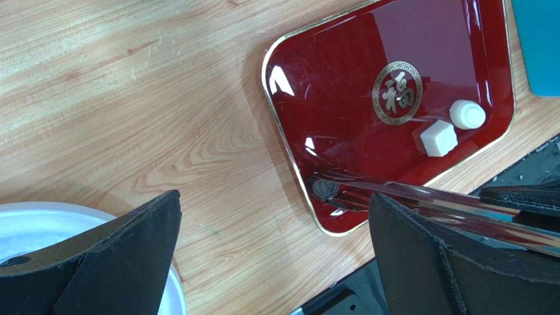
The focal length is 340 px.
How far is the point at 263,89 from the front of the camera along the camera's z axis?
0.252 m

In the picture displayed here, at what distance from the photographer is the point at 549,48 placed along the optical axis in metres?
0.326

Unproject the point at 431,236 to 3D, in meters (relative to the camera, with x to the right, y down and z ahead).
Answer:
(0.042, 0.022, 0.093)

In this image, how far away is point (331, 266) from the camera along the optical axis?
31.1 centimetres

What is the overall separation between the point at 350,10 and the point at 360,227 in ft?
0.619

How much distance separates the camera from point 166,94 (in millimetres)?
227

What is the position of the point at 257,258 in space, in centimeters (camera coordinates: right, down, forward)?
(-1.9, 8.4, 27.9)

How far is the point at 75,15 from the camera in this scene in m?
0.198

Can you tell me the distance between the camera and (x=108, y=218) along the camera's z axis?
0.211 m

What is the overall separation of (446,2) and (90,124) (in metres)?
0.304

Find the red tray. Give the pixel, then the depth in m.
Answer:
(344, 79), 0.274 m

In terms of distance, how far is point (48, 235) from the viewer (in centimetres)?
20.6

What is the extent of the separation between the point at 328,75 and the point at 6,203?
0.777 feet

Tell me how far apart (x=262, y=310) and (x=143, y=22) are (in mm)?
245

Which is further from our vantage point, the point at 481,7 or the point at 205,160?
the point at 481,7

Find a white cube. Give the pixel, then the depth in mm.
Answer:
(438, 138), 305 mm

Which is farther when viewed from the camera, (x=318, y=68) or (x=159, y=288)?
(x=318, y=68)

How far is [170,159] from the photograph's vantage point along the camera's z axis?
23.6 centimetres

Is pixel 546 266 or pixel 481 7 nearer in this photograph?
pixel 546 266
